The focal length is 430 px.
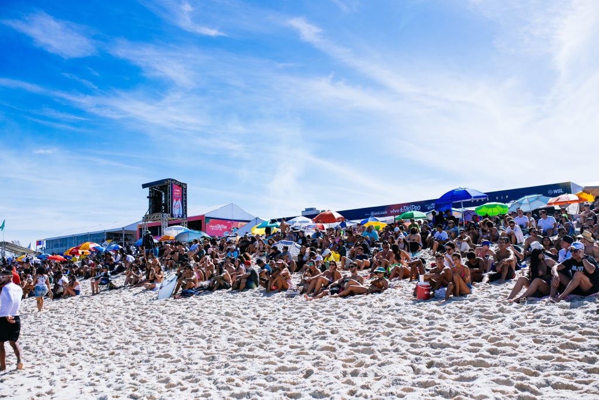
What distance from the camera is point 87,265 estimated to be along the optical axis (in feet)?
59.9

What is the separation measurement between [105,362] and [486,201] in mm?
23671

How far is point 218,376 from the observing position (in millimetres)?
5389

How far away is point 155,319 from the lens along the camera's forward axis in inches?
349

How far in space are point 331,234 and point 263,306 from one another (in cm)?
732

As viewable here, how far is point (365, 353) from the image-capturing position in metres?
5.39

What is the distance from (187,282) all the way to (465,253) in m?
6.88

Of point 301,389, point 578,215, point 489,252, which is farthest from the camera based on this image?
point 578,215

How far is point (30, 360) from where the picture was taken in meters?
7.40

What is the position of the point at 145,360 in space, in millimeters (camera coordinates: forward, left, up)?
(6506, 2316, -2406)

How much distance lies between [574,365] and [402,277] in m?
5.01

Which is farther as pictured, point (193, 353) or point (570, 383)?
point (193, 353)

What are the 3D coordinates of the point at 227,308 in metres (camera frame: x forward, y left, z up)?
(8.82, 1.46, -2.20)

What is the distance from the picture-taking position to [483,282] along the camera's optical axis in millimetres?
7787

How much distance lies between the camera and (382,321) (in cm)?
639

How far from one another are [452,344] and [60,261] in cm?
2333

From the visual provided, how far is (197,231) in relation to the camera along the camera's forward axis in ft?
69.1

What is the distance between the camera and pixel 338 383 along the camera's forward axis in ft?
15.3

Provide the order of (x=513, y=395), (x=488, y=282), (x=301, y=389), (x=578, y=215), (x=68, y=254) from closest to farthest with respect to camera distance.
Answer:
(x=513, y=395)
(x=301, y=389)
(x=488, y=282)
(x=578, y=215)
(x=68, y=254)

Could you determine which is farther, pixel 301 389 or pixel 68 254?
pixel 68 254

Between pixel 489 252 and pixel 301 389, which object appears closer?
pixel 301 389

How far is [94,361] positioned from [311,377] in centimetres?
397

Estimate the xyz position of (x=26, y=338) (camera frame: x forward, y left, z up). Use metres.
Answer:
(9.16, 5.78, -2.92)
